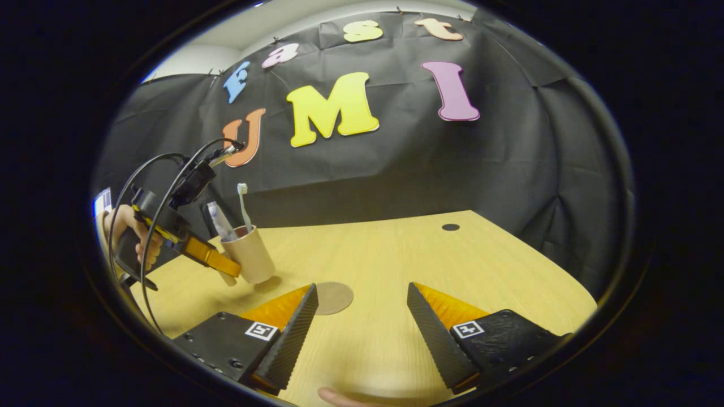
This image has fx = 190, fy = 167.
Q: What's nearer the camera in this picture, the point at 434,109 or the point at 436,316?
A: point at 436,316
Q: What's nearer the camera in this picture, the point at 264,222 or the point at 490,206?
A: point at 490,206
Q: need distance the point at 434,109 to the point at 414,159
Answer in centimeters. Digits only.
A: 22.2
